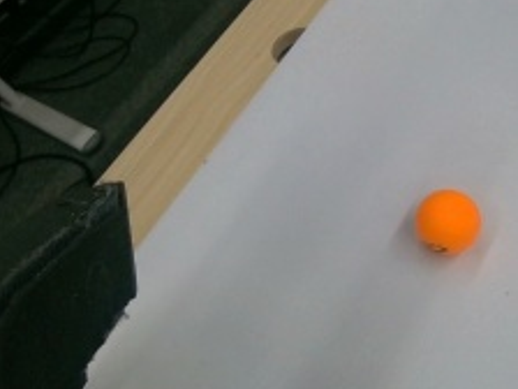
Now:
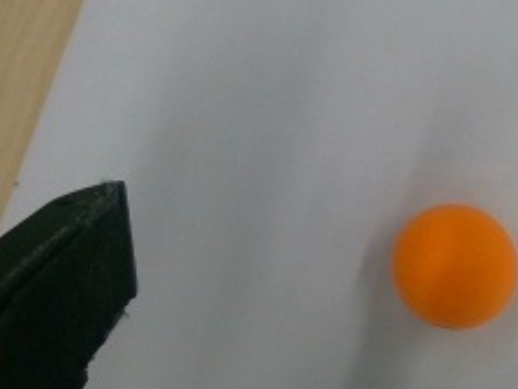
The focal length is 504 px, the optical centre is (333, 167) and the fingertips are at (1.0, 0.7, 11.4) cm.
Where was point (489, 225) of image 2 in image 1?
[468, 202]
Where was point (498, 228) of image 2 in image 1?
[474, 204]
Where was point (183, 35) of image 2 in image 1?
[317, 108]
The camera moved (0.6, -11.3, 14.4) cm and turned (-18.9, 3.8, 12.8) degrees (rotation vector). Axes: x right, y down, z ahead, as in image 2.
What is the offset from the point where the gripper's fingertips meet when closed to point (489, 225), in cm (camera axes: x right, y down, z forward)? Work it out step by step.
In image 1: (468, 202)
Lens distortion: small
With the camera's turn undone = (468, 202) rotated by (18.9, -3.8, -12.8) degrees = (423, 6)
Shift in y = 6 - 225 = -219 px
Pixels from centre = 6 - 167 = -161 px
Depth = (focal length * move down - pixels from centre * move ahead) / shift = (504 * (-11.3) - (-161) * 14.4) / (-219) = (-5695.2 - (-2318.4)) / (-219) = -3376.8 / (-219) = 15.4 cm
Right of the camera = (x - centre x) * depth / focal length = (489 - 333) * 15.4 / 504 = 4.8 cm
Down from the camera = (y - centre y) * depth / focal length = (225 - 167) * 15.4 / 504 = 1.8 cm
Offset = (right, down, depth) - fingertips = (4.8, 1.8, 15.4) - (1.0, 0.7, 11.4) = (3.8, 1.1, 4.0) cm
Between the fingers? no
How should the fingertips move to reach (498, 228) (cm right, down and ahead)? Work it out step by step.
In image 1: (474, 204)
Lens distortion: small
With the camera's turn undone = (474, 204) rotated by (18.9, -3.8, -12.8) degrees = (429, 7)
Shift in y = 7 - 228 = -221 px
Pixels from centre = 7 - 167 = -160 px
Depth = (focal length * move down - pixels from centre * move ahead) / shift = (504 * (-11.3) - (-160) * 14.4) / (-221) = (-5695.2 - (-2304)) / (-221) = -3391.2 / (-221) = 15.3 cm
Right of the camera = (x - centre x) * depth / focal length = (498 - 333) * 15.3 / 504 = 5.0 cm
Down from the camera = (y - centre y) * depth / focal length = (228 - 167) * 15.3 / 504 = 1.9 cm
Offset = (right, down, depth) - fingertips = (5.0, 1.9, 15.3) - (1.0, 0.7, 11.4) = (4.0, 1.2, 3.9) cm
Between the fingers? no
